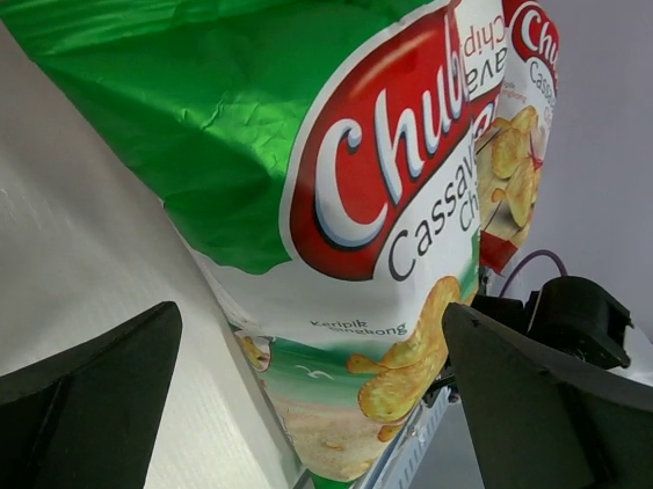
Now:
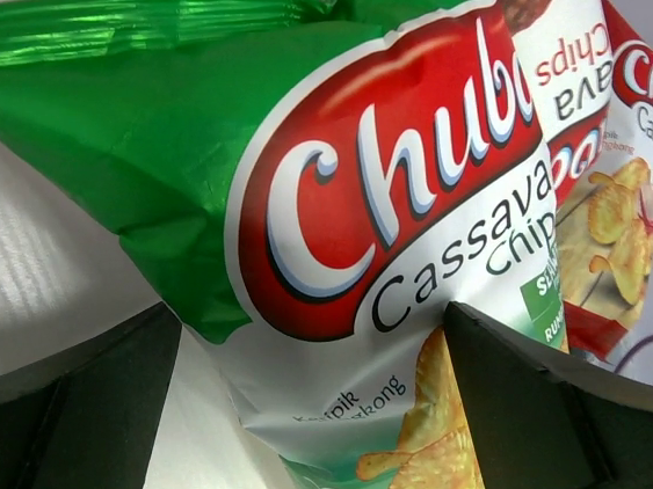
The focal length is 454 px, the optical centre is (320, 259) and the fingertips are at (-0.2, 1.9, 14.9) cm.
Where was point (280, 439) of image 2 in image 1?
[293, 335]
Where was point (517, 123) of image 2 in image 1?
[463, 103]
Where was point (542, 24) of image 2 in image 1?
[458, 13]
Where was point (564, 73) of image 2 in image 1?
[472, 55]
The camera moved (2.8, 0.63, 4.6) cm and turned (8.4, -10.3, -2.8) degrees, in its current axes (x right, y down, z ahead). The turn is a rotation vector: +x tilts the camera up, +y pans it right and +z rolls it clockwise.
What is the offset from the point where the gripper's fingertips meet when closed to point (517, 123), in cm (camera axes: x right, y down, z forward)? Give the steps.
Match in image 1: (463, 103)
Lens distortion: small
Corrected for the turn = (463, 103) rotated by (-8.4, 10.3, 2.8) degrees = (558, 175)
Parallax in y = 175 − 123 = 52 px
Pixels from centre = 175 − 259 = -84 px
Depth = (focal length × move down − pixels from centre × move ahead) ÷ parallax = (454 × 0.63 − (-84) × 4.6) ÷ 52 = (286.02 − (-386.4)) ÷ 52 = 672.42 ÷ 52 = 12.9 cm
Right of the camera = (x − centre x) × depth ÷ focal length = (517 − 320) × 12.9 ÷ 454 = 5.6 cm
Down from the camera = (y − centre y) × depth ÷ focal length = (123 − 259) × 12.9 ÷ 454 = -3.9 cm
From the fingertips = (right, down, depth) − fingertips = (5.6, -3.9, 12.9) − (-0.2, 1.9, 14.9) = (5.8, -5.8, -2.0) cm
Is that point where the fingertips would close? no
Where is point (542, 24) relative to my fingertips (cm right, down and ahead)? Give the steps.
Match in image 1: (458, 13)
Lens distortion: small
Corrected for the turn = (458, 13) rotated by (-8.4, 10.3, 2.8) degrees = (551, 88)
Parallax in y = 88 − 24 = 64 px
Pixels from centre = 88 − 259 = -171 px
Depth = (focal length × move down − pixels from centre × move ahead) ÷ parallax = (454 × 0.63 − (-171) × 4.6) ÷ 64 = (286.02 − (-786.6)) ÷ 64 = 1072.62 ÷ 64 = 16.8 cm
Right of the camera ≈ 8.3 cm
Down from the camera ≈ -8.9 cm
From the fingertips = (right, down, depth) − fingertips = (8.3, -8.9, 16.8) − (-0.2, 1.9, 14.9) = (8.5, -10.8, 1.9) cm
Is that point where the fingertips would close? no
